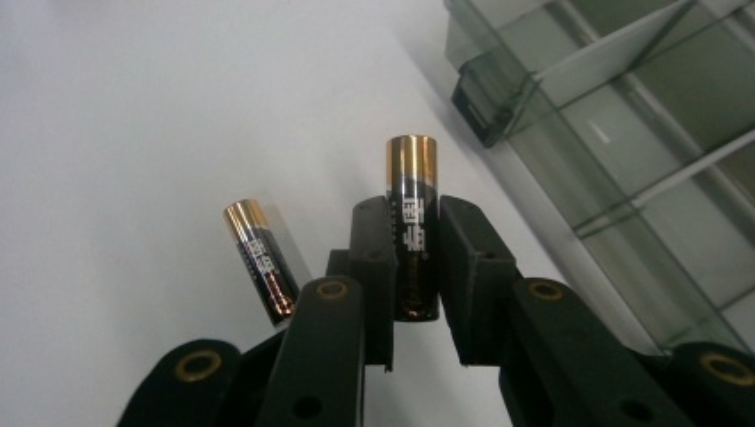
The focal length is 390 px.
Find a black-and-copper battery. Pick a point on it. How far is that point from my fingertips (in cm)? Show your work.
Where the fingertips would meet: pixel (407, 235), depth ≈ 11.2 cm
Black-and-copper battery: pixel (271, 274), depth ≈ 14.0 cm
Ahead = object depth - fingertip depth = 14.0 - 11.2 = 2.8 cm
Right of the fingertips ≈ -4.7 cm
Down from the fingertips ≈ 1.6 cm
Straight-line distance = sqrt(ahead^2 + right^2 + down^2) = sqrt(2.8^2 + (-4.7)^2 + 1.6^2) = 5.7 cm
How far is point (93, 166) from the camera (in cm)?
17.1
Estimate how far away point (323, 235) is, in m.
0.157
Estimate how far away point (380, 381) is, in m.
0.141
